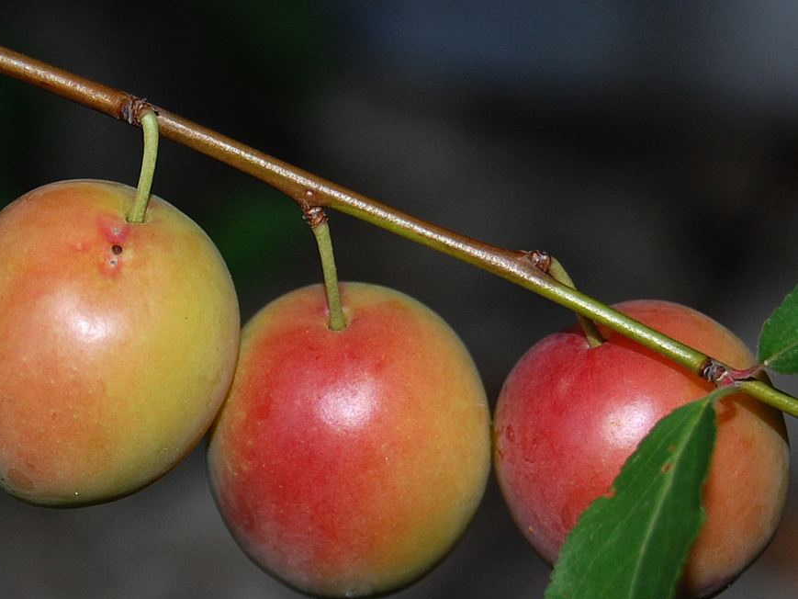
So how long's the fruit stem at 327,265? Tell me briefly. Answer: Estimated 15 millimetres.
